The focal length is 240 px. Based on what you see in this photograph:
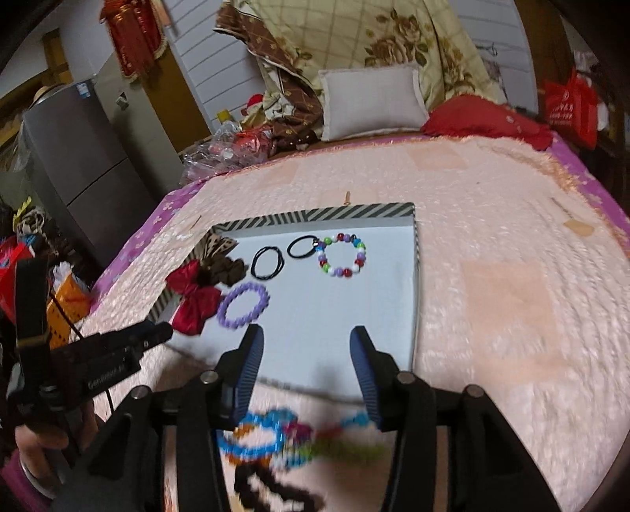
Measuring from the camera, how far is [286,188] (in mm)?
507

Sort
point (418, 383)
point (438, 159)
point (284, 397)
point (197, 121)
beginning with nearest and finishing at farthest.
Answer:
point (418, 383)
point (284, 397)
point (438, 159)
point (197, 121)

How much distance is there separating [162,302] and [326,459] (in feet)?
0.972

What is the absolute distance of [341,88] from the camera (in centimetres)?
75.6

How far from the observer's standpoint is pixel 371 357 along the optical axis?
93mm

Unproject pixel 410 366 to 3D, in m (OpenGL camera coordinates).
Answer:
(0.084, -0.078, -0.168)

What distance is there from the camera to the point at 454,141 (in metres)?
0.413

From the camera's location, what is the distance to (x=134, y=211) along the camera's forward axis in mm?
1216

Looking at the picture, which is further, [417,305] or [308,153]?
[308,153]

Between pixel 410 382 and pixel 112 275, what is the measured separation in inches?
32.16

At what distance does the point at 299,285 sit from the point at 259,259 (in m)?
0.091

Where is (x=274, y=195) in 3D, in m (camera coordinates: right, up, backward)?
(-0.063, 0.157, -0.498)

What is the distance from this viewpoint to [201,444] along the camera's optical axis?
0.152 feet

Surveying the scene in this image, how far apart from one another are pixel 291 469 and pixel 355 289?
7.20 inches

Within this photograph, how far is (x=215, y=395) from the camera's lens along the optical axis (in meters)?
0.069

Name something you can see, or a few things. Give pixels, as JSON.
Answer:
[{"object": "dark scrunchie", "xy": [272, 492]}, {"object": "bed", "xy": [512, 276]}]

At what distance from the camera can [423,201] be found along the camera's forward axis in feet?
1.048

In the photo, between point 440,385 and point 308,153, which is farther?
point 308,153
